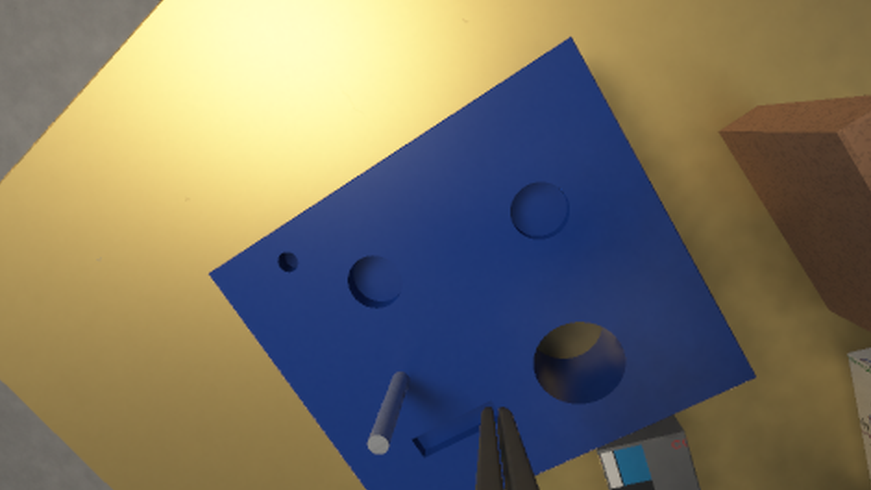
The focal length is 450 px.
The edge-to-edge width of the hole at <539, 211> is 1.8 cm.
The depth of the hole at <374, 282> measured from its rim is 0.7 cm.
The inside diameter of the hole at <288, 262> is 0.7 cm.
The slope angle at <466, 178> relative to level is 0 deg.
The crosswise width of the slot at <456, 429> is 0.9 cm.
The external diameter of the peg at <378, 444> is 0.6 cm.
